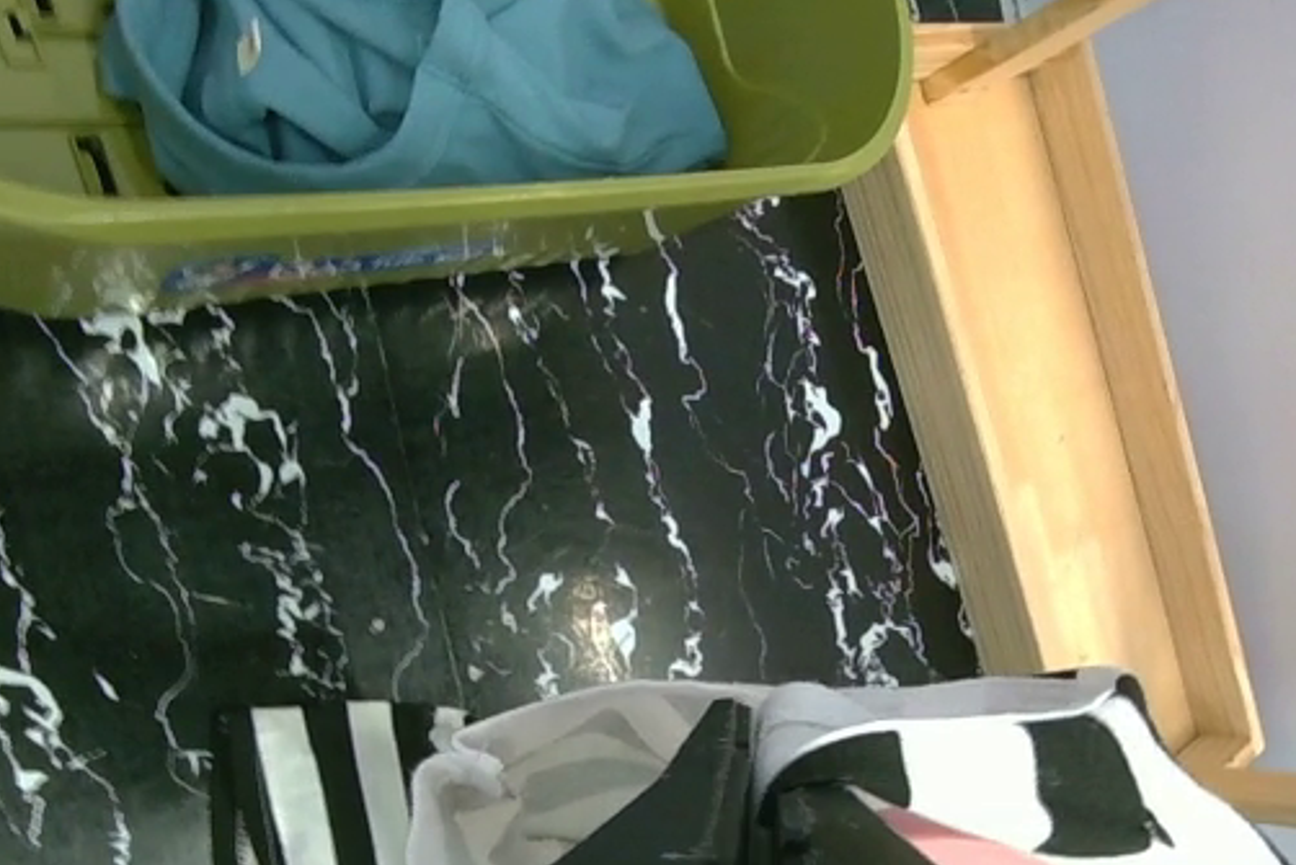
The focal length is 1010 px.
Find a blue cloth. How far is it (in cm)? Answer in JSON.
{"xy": [285, 73], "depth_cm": 35.8}
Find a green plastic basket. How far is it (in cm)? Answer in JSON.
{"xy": [65, 225], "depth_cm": 23.7}
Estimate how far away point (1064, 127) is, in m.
0.74
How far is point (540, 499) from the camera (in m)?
0.49
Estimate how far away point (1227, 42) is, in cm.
71.8
